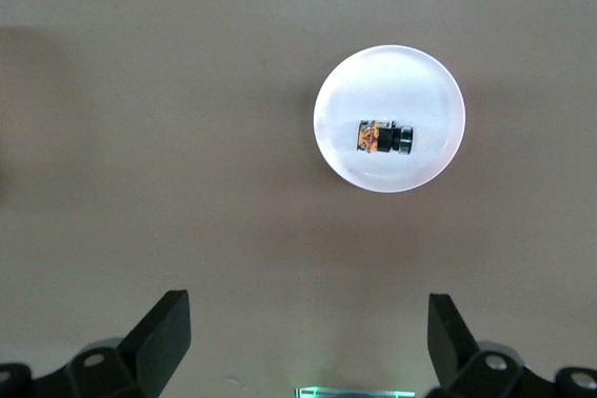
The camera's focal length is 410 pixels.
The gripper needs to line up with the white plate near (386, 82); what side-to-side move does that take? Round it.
Right by 7 centimeters.
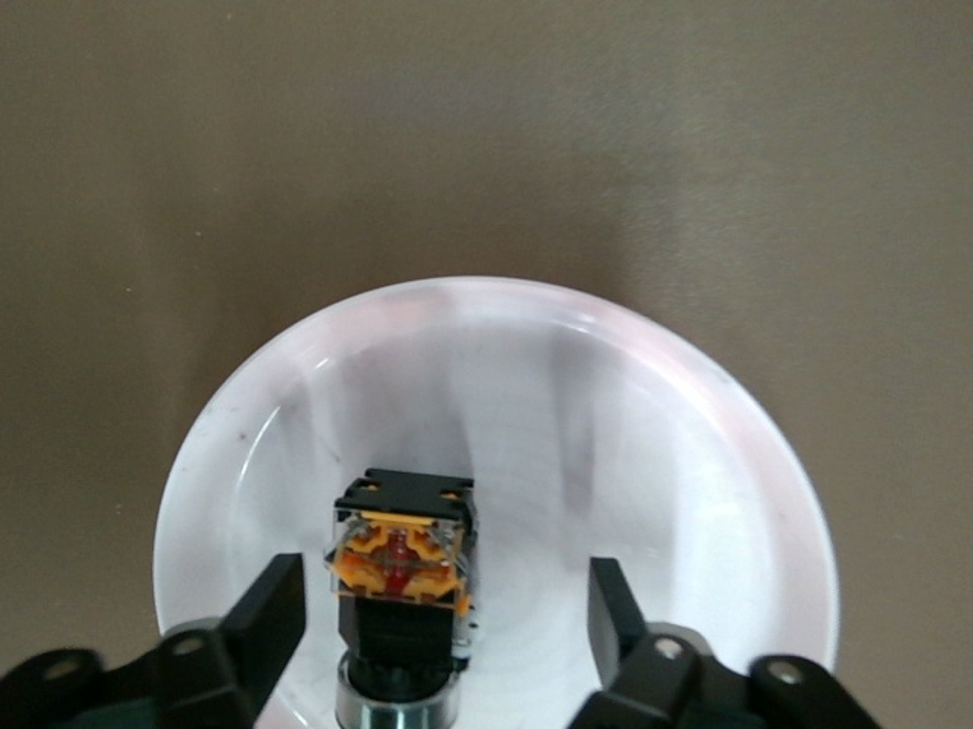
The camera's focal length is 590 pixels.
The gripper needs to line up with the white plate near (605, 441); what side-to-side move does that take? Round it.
Right by 4 centimeters.
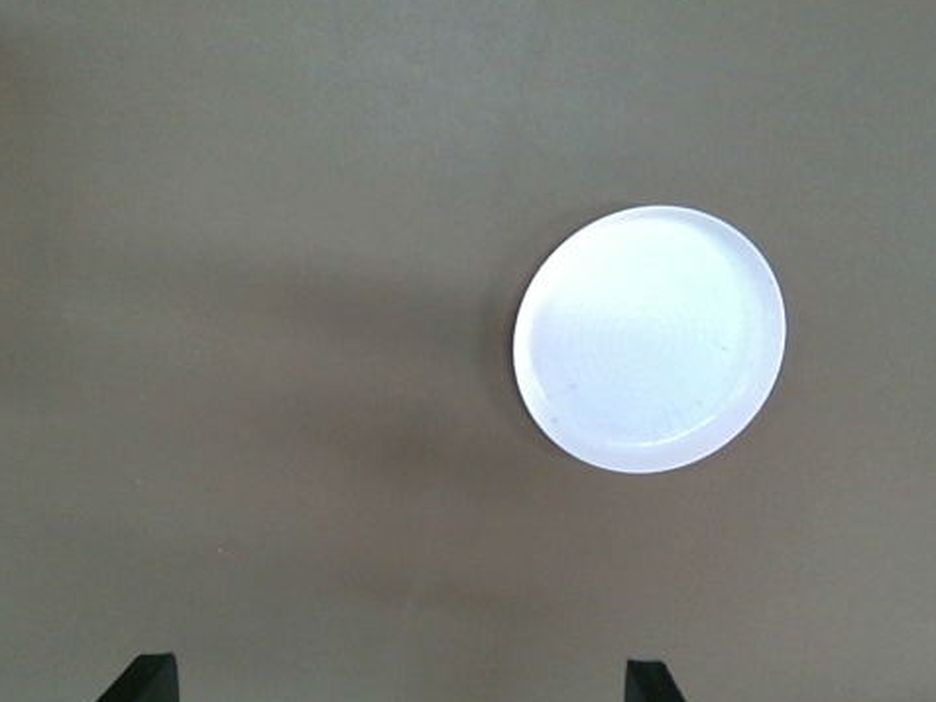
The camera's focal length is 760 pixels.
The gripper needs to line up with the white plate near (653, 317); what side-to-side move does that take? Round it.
Right by 15 centimeters.
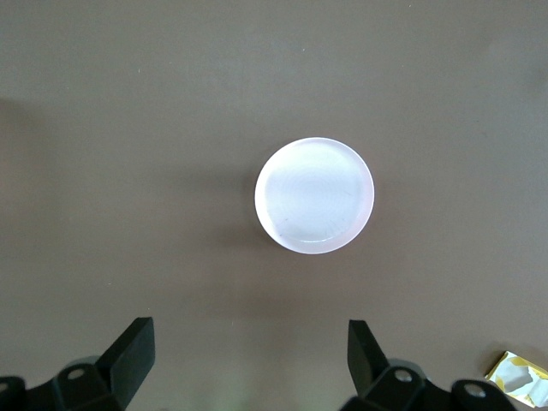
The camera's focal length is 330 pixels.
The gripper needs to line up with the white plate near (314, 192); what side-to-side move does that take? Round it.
Right by 8 centimeters.
